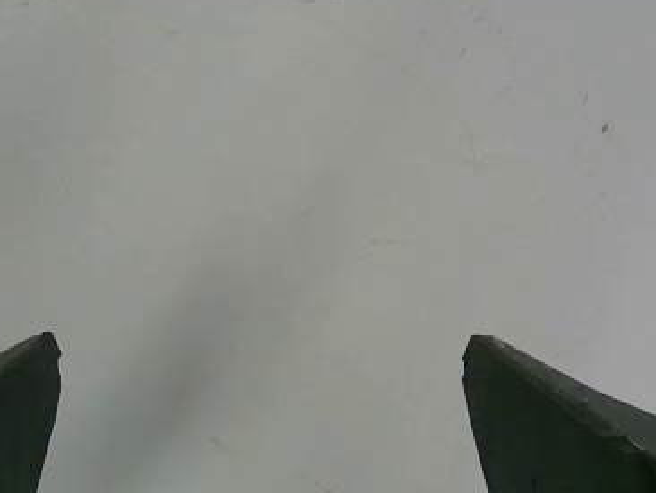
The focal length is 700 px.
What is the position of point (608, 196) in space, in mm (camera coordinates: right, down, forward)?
(175, -31, 457)

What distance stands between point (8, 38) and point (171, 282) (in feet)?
0.481

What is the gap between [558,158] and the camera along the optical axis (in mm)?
449

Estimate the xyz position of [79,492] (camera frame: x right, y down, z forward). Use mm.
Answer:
(-112, 111, 303)

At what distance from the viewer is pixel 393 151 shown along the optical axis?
406mm

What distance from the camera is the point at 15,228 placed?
31.9 cm

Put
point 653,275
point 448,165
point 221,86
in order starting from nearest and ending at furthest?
point 221,86, point 448,165, point 653,275

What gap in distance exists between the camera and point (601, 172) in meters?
0.459

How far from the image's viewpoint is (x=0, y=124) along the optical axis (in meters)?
0.328

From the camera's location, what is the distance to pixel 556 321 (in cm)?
42.1

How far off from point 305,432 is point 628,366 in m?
0.209

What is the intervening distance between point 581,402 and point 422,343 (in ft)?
0.926

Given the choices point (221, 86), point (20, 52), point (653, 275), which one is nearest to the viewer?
point (20, 52)

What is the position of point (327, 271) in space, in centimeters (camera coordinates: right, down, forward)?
(-0.1, 1.3, 37.4)

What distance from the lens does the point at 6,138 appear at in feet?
1.073

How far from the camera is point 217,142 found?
14.47 inches

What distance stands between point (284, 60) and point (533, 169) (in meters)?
0.166

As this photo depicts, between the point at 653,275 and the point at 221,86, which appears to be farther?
the point at 653,275

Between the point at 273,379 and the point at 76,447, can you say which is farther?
the point at 273,379

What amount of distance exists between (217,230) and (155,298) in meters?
0.048

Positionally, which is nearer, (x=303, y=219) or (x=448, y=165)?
(x=303, y=219)

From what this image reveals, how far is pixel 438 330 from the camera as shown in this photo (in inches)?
15.37

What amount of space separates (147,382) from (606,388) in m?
0.268
